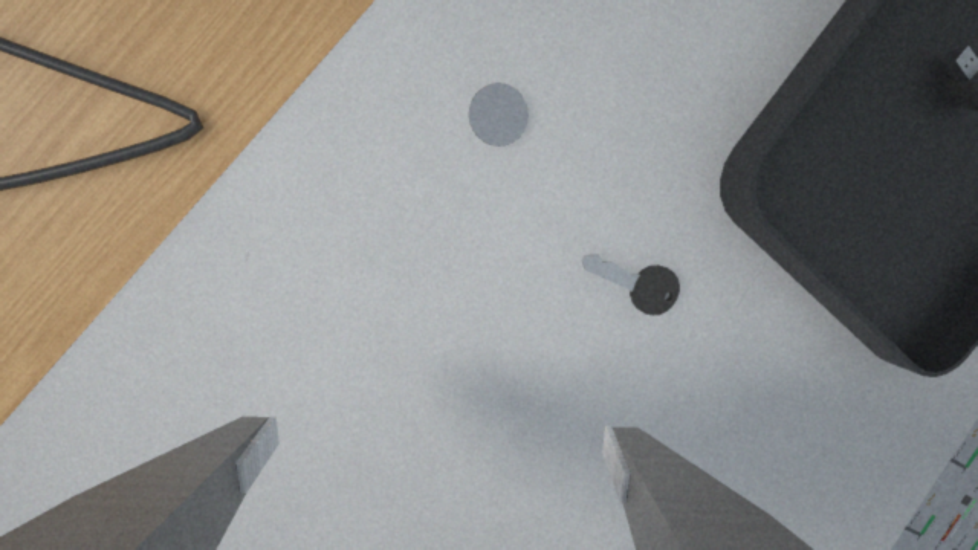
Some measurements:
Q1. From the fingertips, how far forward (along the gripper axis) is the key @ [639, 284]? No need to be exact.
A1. approximately 3 inches

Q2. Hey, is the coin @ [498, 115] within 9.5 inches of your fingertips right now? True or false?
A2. true

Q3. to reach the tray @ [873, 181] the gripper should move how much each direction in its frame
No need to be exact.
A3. right by 7 inches, up by 2 inches and forward by 4 inches

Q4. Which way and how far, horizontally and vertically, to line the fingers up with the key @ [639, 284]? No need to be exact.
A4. right by 3 inches and up by 1 inch

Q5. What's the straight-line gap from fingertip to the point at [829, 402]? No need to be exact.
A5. approximately 9 inches

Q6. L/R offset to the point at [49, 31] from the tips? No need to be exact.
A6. left by 5 inches

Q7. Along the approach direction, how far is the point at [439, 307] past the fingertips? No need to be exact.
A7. approximately 3 inches

